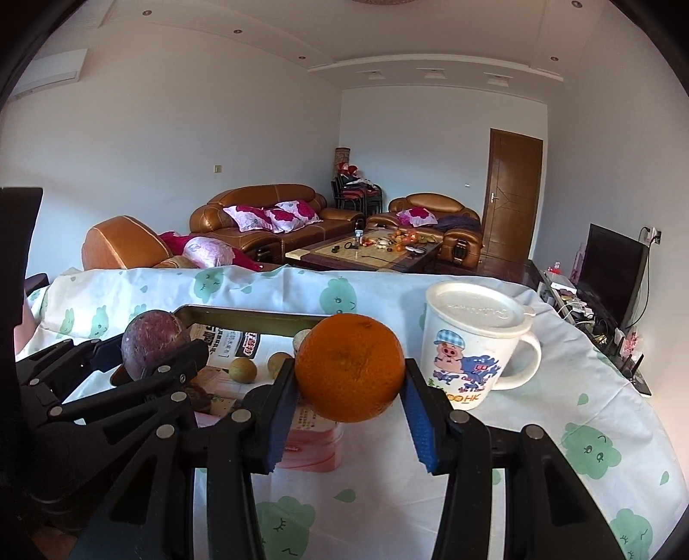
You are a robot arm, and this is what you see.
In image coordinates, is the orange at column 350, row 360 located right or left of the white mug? left
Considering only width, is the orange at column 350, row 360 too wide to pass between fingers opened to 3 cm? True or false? True
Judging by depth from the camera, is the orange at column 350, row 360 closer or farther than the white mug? closer
